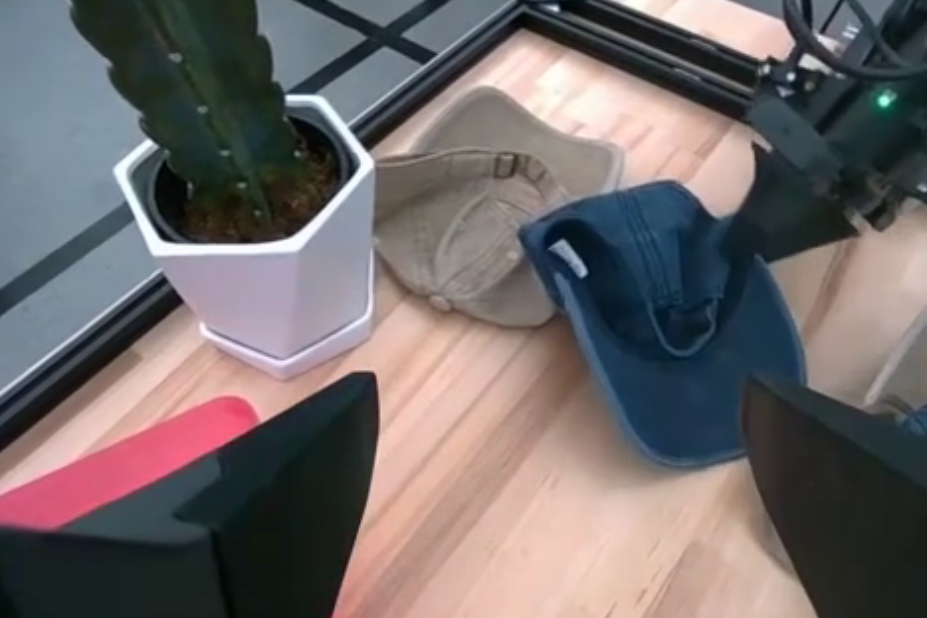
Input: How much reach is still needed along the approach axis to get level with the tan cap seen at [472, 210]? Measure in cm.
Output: 42.0 centimetres
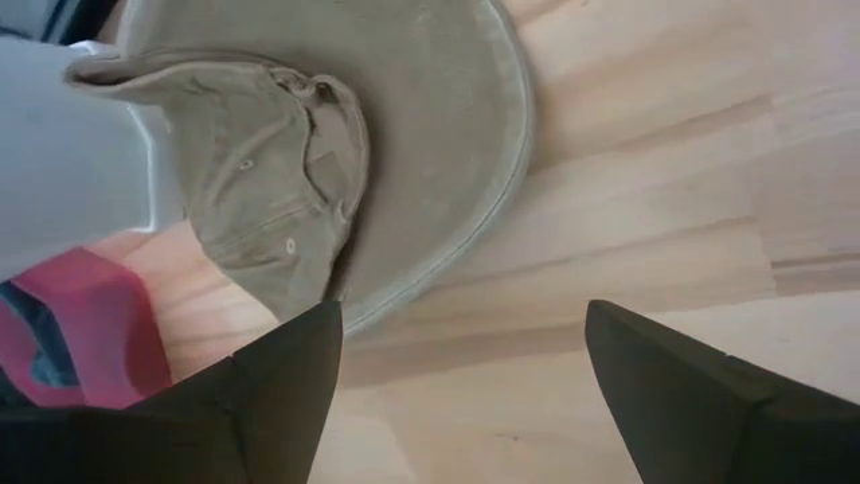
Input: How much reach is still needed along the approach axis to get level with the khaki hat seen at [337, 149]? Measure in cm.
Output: 11.1 centimetres
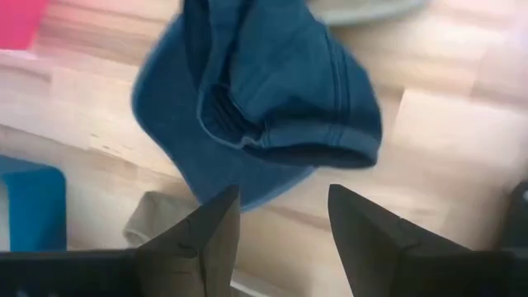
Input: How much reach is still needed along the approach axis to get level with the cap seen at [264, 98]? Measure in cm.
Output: 11.9 centimetres
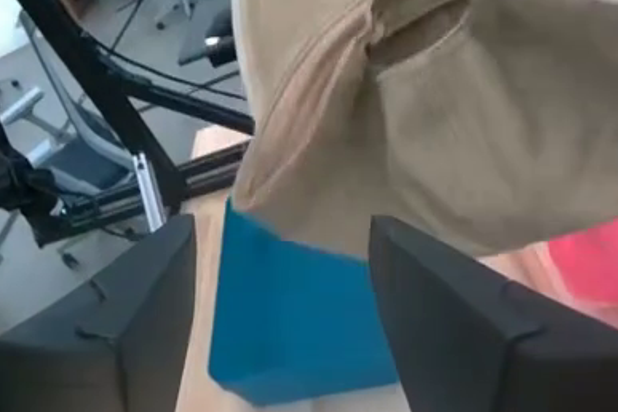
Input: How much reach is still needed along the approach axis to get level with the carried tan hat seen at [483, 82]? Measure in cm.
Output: 10.5 centimetres
